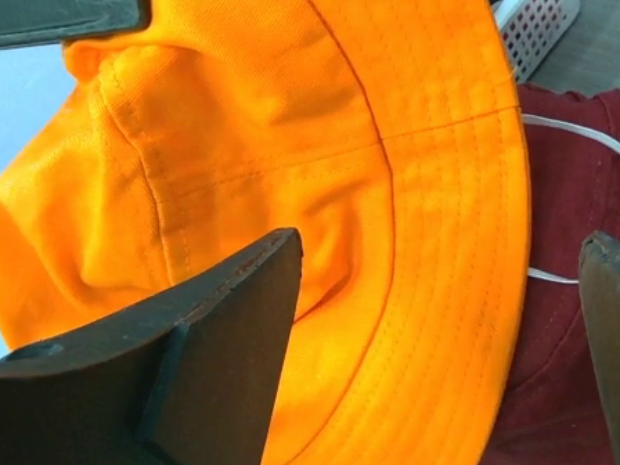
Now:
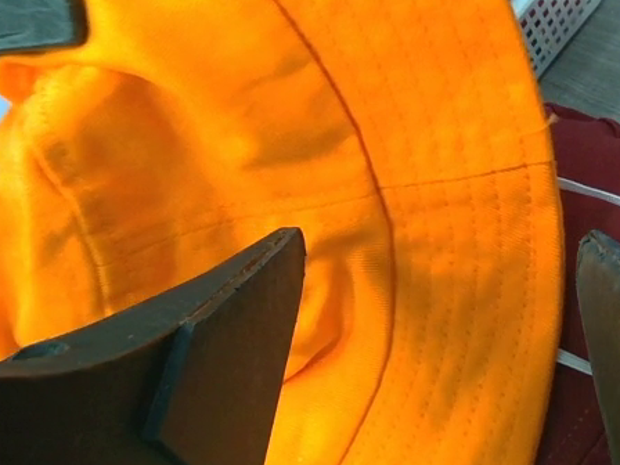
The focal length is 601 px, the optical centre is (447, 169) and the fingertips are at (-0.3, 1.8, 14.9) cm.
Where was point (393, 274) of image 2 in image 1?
[393, 212]
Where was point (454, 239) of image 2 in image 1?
[442, 178]
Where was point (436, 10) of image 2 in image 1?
out of view
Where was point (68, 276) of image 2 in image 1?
[134, 210]
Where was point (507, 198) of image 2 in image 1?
[483, 140]
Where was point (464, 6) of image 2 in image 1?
out of view
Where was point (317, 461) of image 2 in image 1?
[333, 377]
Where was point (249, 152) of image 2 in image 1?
[277, 110]
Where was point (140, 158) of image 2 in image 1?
[188, 119]
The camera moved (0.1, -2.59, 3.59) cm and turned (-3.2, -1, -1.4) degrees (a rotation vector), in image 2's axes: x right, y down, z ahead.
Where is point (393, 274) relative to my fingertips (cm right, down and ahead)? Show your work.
Same point in image 1: (393, 212)
Lens distortion: small
Corrected for the turn = (393, 212) rotated by (3.2, 1, 1.4) degrees = (403, 177)
Parallax in y = 177 - 274 = -97 px
Pixels from centre = 177 - 169 = 8 px
Depth = (focal length * move down - pixels from centre * move ahead) / parallax = (601 * (-2.59) - 8 * 3.59) / (-97) = (-1556.59 - 28.72) / (-97) = -1585.31 / (-97) = 16.3 cm
Right of the camera = (x - centre x) * depth / focal length = (393 - 447) * 16.3 / 601 = -1.5 cm
Down from the camera = (y - centre y) * depth / focal length = (274 - 169) * 16.3 / 601 = 2.8 cm
Offset = (right, down, depth) - fingertips = (-1.5, 2.8, 16.3) - (-0.3, 1.8, 14.9) = (-1.2, 1.0, 1.4) cm
Between the fingers? no
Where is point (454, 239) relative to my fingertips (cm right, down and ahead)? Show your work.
Same point in image 1: (442, 178)
Lens distortion: small
Corrected for the turn = (442, 178) rotated by (3.2, 1, 1.4) degrees = (453, 144)
Parallax in y = 144 - 239 = -95 px
Pixels from centre = 144 - 169 = -25 px
Depth = (focal length * move down - pixels from centre * move ahead) / parallax = (601 * (-2.59) - (-25) * 3.59) / (-95) = (-1556.59 - (-89.75)) / (-95) = -1466.84 / (-95) = 15.4 cm
Right of the camera = (x - centre x) * depth / focal length = (454 - 447) * 15.4 / 601 = 0.2 cm
Down from the camera = (y - centre y) * depth / focal length = (239 - 169) * 15.4 / 601 = 1.8 cm
Offset = (right, down, depth) - fingertips = (0.2, 1.8, 15.4) - (-0.3, 1.8, 14.9) = (0.5, 0.0, 0.5) cm
Between the fingers? yes
